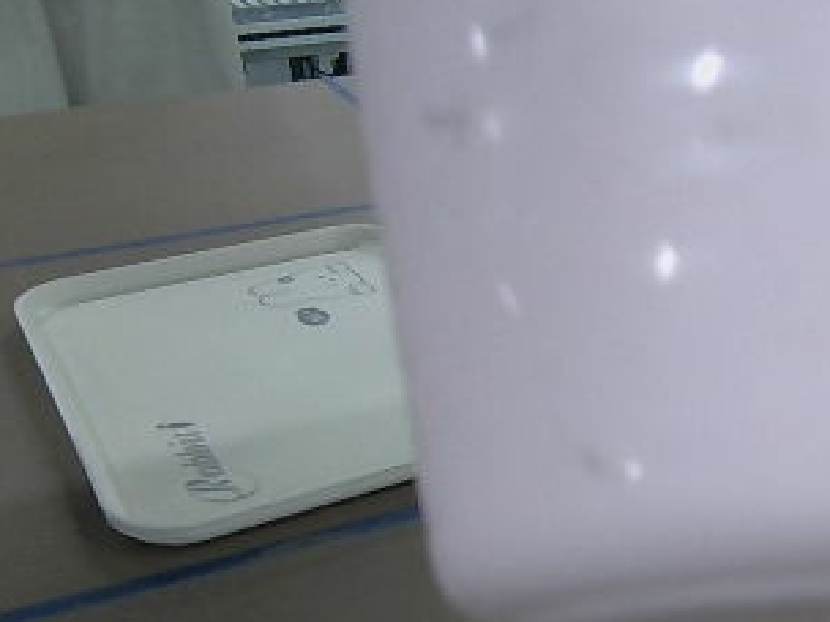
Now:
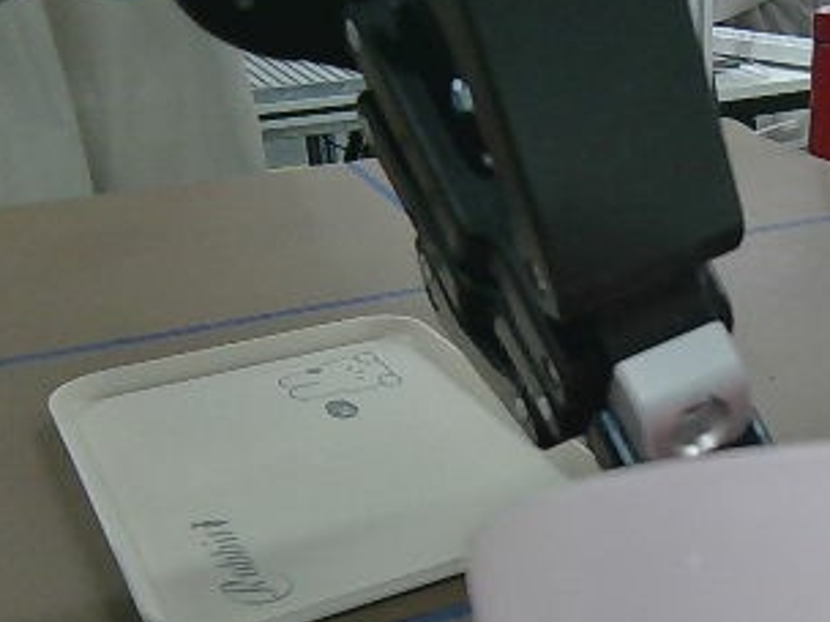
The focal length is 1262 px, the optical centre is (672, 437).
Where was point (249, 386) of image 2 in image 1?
[219, 293]
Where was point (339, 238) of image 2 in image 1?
[315, 152]
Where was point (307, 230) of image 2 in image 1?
[282, 143]
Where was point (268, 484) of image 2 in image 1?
[236, 387]
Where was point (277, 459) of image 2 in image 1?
[245, 363]
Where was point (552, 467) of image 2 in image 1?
hidden
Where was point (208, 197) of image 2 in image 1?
[183, 111]
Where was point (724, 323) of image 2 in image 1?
moved
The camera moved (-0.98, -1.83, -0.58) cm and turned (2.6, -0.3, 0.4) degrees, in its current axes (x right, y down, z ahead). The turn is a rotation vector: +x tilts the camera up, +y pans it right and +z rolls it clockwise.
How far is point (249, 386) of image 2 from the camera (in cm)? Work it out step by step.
Match in image 1: (219, 293)
Lens distortion: small
Without the rotation = (219, 293) rotated by (-2.6, 0.3, -0.4) degrees = (227, 354)
Shift in y = 354 - 386 = -32 px
Pixels from centre = 354 - 437 = -83 px
Depth = (focal length * move down - pixels from centre * move ahead) / shift = (1262 * (-1.83) - (-83) * (-0.58)) / (-32) = (-2309.46 - 48.14) / (-32) = -2357.6 / (-32) = 73.7 cm
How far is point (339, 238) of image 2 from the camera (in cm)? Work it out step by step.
Match in image 1: (315, 152)
Lens distortion: small
Without the rotation = (315, 152) rotated by (-2.6, 0.3, -0.4) degrees = (324, 214)
Shift in y = 214 - 238 = -24 px
Pixels from centre = 214 - 437 = -223 px
Depth = (focal length * move down - pixels from centre * move ahead) / shift = (1262 * (-1.83) - (-223) * (-0.58)) / (-24) = (-2309.46 - 129.34) / (-24) = -2438.8 / (-24) = 101.6 cm
